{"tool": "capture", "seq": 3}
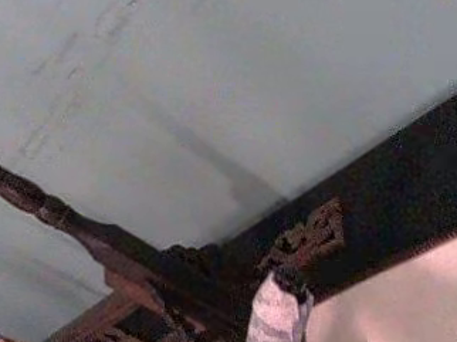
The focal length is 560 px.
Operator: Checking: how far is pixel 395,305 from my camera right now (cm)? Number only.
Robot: 28.2
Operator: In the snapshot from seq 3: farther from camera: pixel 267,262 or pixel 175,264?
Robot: pixel 267,262
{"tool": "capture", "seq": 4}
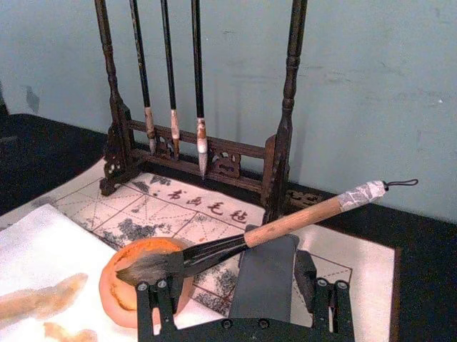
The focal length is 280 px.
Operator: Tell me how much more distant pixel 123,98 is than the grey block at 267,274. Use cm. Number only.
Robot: 35.8
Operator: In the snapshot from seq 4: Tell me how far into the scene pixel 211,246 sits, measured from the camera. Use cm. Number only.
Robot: 24.3
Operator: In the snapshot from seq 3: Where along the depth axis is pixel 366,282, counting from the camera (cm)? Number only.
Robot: 30.2
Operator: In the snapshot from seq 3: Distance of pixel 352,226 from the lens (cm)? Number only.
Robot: 33.8
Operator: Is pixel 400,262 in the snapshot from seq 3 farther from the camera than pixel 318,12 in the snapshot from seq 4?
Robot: nope
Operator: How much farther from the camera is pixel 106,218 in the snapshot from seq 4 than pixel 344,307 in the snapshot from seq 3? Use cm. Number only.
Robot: 8.0
